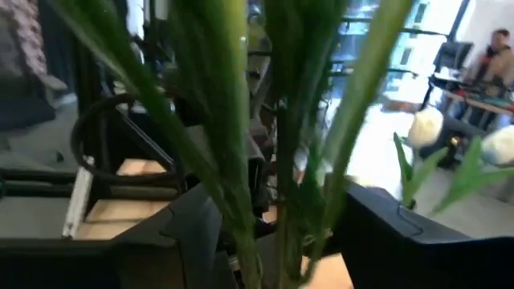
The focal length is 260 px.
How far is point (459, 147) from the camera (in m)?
3.027
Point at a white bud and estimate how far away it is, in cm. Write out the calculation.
Pixel: (429, 119)
Opposite edges: (419, 148), (433, 108)
Size in the image = √((433 − 419)² + (148 − 108)²) = 42 px
Real size ≈ 4.8 cm
Depth = focal length × real size / size in the image = 260 × 4.8 / 42 = 29.7 cm
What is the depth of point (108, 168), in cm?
56.4
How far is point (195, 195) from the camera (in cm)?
8.3
